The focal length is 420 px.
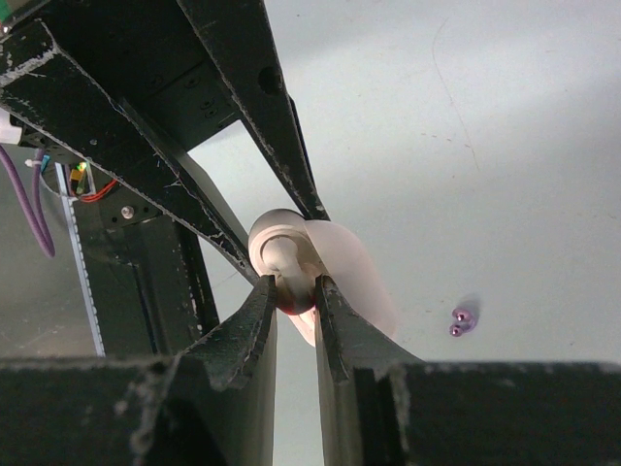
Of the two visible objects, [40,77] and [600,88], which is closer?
[40,77]

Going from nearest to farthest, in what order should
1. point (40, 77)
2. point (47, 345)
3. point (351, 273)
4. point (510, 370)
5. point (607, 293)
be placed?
point (510, 370) → point (40, 77) → point (351, 273) → point (607, 293) → point (47, 345)

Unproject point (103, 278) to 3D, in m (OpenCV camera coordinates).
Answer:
(-0.238, 0.052, 0.471)

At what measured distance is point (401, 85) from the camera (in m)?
0.449

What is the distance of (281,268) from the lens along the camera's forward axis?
0.142 meters

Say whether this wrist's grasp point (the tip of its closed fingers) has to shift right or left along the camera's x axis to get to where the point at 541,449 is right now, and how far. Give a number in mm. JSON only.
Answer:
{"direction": "right", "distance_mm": 22}

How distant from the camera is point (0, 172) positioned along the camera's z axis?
497mm

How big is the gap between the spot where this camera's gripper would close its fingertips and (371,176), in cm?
31.6

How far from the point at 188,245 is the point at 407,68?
30.8 cm

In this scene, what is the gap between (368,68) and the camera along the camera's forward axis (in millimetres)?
454

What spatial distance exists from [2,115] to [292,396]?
0.371 meters

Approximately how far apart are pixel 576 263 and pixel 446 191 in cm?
14.5

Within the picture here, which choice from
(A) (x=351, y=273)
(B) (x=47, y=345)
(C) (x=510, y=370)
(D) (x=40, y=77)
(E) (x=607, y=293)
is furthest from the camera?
(B) (x=47, y=345)

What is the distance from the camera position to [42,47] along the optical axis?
9.2 cm

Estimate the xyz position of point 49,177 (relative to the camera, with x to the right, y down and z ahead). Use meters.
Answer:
(-0.315, -0.067, 0.490)

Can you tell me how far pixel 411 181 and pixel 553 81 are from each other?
0.176 meters

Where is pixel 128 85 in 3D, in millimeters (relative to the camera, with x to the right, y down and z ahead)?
(-58, -47, 131)

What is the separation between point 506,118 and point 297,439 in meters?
0.402

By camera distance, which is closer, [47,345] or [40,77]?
[40,77]

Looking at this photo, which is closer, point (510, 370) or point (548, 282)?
point (510, 370)

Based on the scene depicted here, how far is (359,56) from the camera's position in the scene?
0.455 meters

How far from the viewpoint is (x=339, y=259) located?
5.58 inches

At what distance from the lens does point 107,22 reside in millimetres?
107

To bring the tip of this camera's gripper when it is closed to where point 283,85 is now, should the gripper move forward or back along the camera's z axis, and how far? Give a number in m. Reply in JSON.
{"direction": "back", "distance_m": 0.021}

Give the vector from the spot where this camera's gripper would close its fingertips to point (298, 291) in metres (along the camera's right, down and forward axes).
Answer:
(0.000, 0.002, -0.009)

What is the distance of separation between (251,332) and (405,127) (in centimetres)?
39.6

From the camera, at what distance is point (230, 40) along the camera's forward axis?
0.112 meters
